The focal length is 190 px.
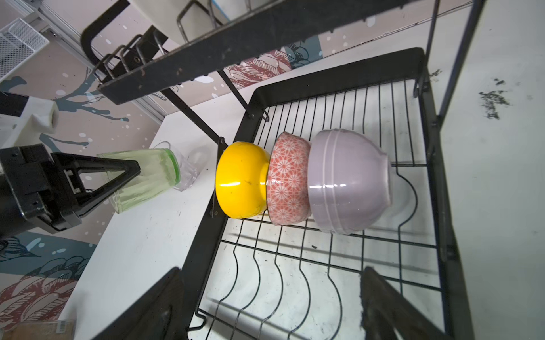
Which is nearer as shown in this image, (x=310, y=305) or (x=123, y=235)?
(x=310, y=305)

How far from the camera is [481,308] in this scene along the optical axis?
17.4 cm

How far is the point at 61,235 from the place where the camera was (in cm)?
50.2

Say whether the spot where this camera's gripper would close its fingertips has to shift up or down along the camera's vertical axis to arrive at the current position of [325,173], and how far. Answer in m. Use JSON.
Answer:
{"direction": "up", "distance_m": 0.045}

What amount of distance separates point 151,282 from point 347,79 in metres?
0.50

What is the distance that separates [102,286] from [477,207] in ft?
2.19

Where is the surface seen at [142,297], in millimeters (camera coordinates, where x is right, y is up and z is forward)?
(-49, -47, 73)

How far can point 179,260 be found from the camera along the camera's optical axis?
360 millimetres

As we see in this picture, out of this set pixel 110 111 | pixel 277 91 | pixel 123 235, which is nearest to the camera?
pixel 277 91

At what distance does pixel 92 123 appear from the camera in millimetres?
585

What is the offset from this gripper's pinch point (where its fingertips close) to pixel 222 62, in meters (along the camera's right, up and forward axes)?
(-0.027, 0.106, 0.014)

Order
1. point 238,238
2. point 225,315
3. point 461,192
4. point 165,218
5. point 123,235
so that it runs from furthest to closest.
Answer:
point 123,235 → point 165,218 → point 238,238 → point 225,315 → point 461,192

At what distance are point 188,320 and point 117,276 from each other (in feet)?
0.90

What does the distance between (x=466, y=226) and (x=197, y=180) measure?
45.8 centimetres

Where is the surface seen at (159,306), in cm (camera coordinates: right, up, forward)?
(-4.5, -5.2, 7.6)

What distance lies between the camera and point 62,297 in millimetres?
494

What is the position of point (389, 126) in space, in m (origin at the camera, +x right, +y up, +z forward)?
(0.182, 0.059, 0.294)

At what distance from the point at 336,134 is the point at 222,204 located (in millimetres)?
162

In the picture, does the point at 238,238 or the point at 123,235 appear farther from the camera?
the point at 123,235

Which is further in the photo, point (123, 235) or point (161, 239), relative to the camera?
point (123, 235)

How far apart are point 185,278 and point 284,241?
0.463 feet

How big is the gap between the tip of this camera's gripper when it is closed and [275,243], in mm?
199

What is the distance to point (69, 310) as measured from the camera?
432mm

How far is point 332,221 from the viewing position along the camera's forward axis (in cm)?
18.4

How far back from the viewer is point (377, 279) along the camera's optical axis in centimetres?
7.9

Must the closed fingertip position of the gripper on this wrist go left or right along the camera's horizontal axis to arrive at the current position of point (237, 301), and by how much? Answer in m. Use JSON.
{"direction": "left", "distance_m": 0.047}

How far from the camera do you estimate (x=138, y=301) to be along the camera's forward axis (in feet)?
0.23
